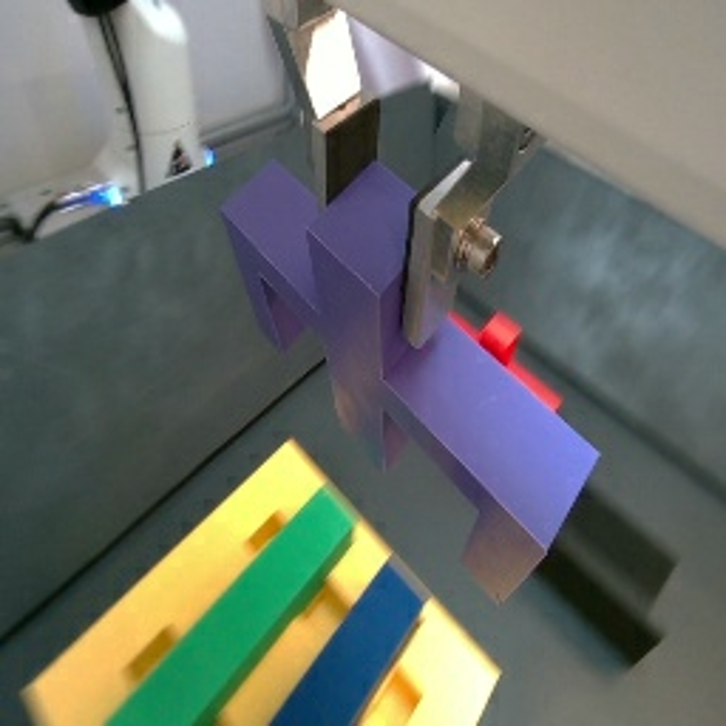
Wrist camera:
Find which of the spot at pixel (423, 140) and the spot at pixel (216, 75) lies farther from the camera.
A. the spot at pixel (216, 75)
B. the spot at pixel (423, 140)
-> A
Which of these two is further from the camera: the spot at pixel (565, 120), the spot at pixel (650, 389)?
A. the spot at pixel (650, 389)
B. the spot at pixel (565, 120)
-> A
Which is further off, the spot at pixel (114, 106) or the spot at pixel (126, 605)?
A. the spot at pixel (126, 605)
B. the spot at pixel (114, 106)
-> B
How much distance separates the camera from the spot at pixel (656, 123)?
A. 2.2 inches
B. 4.8 inches
C. 3.3 inches
D. 1.5 inches
-> A
